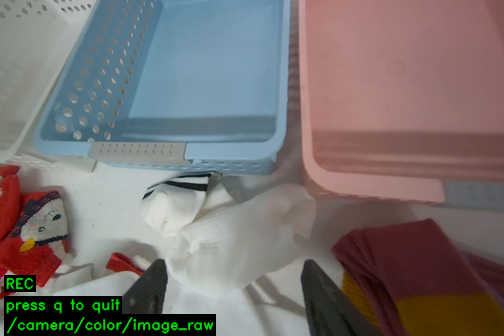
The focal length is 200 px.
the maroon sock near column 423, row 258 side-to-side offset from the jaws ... Right by 4.6 inches.
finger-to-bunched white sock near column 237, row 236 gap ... 2.3 inches.
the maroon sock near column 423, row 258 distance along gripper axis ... 0.8 inches.
